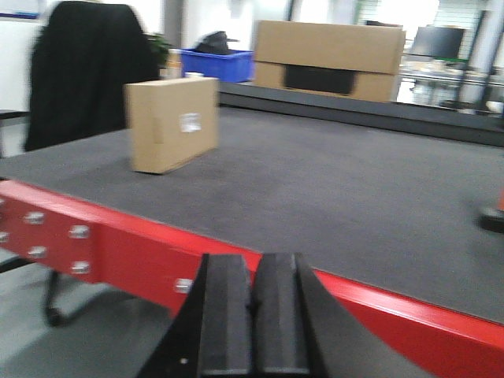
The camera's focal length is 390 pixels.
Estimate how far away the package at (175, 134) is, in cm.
68.6
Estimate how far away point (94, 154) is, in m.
0.719
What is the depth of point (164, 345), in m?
0.082
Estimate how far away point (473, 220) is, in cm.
58.6
